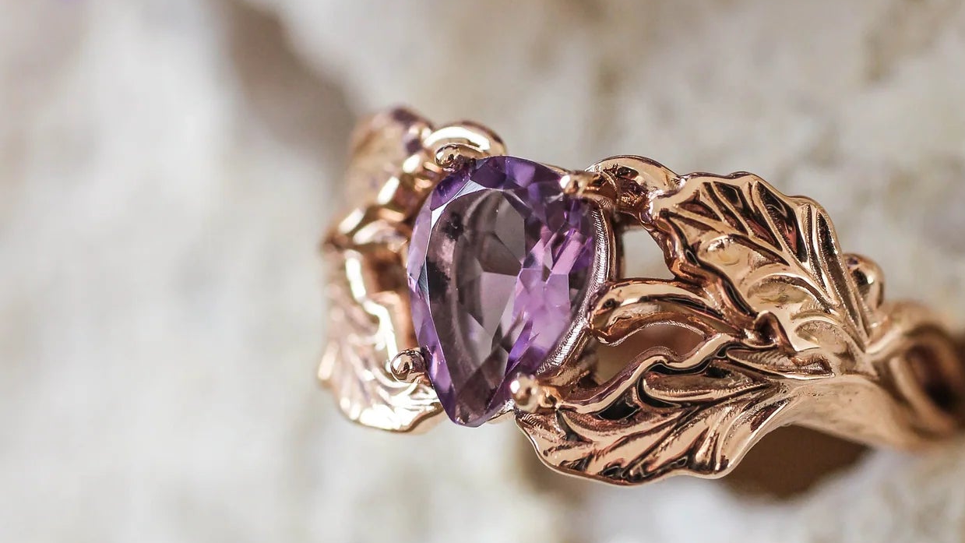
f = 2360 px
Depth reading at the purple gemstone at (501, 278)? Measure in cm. 7.4 centimetres.
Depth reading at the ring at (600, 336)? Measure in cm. 7.4 centimetres.
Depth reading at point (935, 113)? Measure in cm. 8.4 centimetres.
